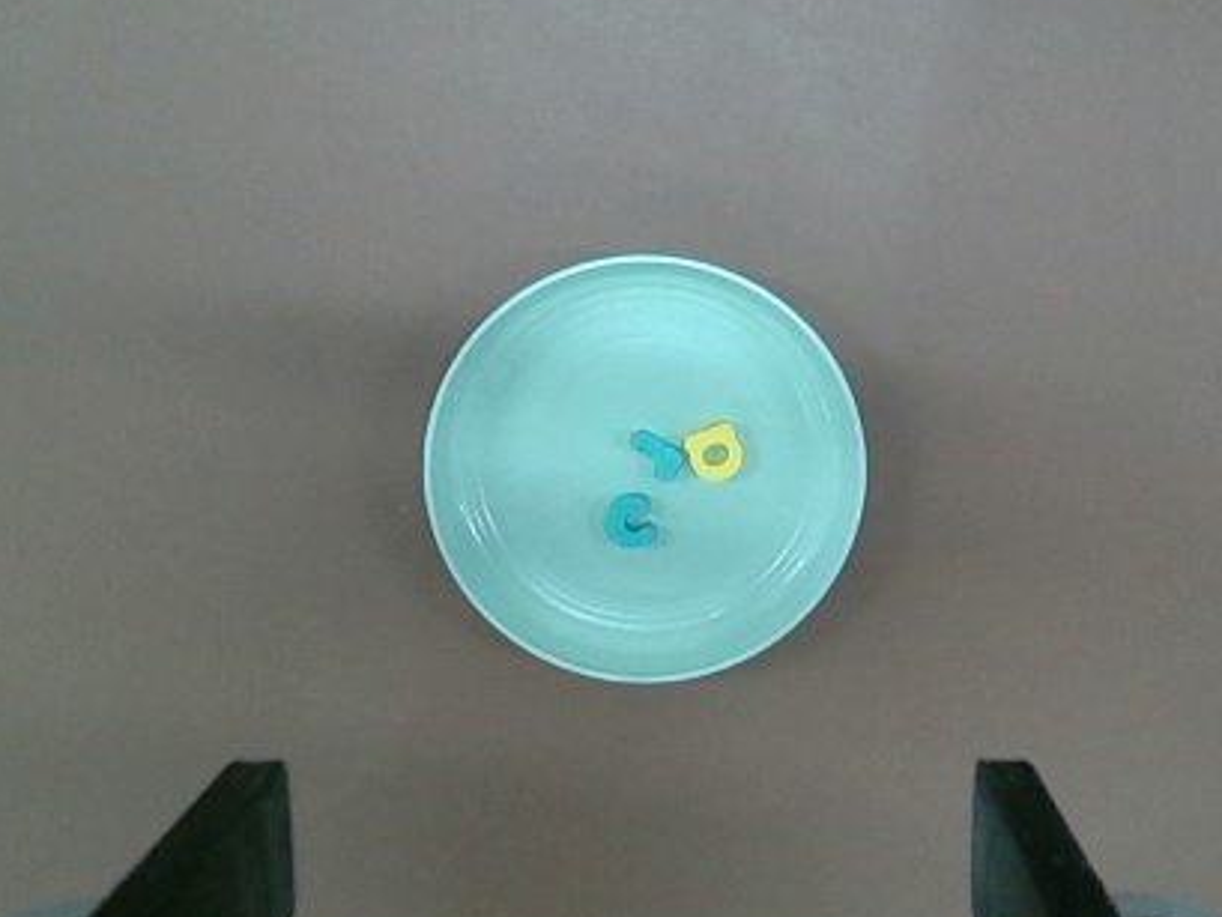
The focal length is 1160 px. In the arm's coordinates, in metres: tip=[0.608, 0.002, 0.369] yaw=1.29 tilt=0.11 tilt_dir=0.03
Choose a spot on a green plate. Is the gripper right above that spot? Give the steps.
Green plate: pixel (622, 347)
Spot straight below the gripper: (659, 333)
Error right in the picture ≈ -0.016 m
Error up in the picture ≈ -0.007 m
Picture right, in the arm's axes = (cos(yaw), sin(yaw)) = (cos(1.29), sin(1.29)) = (0.277, 0.961)
Picture up, in the arm's axes = (-sin(yaw), cos(yaw)) = (-0.961, 0.277)
Move = error right * picture right + error up * picture up = -0.016 * (0.277, 0.961) + (-0.007) * (-0.961, 0.277) = (0.002, -0.017) m
Target = tip + move = (0.608, 0.002) + (0.002, -0.017) = (0.610, -0.015) m
Distance to move = sqrt(0.002^2 + (-0.017)^2) = 0.017 m
Lined up (within 0.02 m)? 0.017 < 0.02, so yes
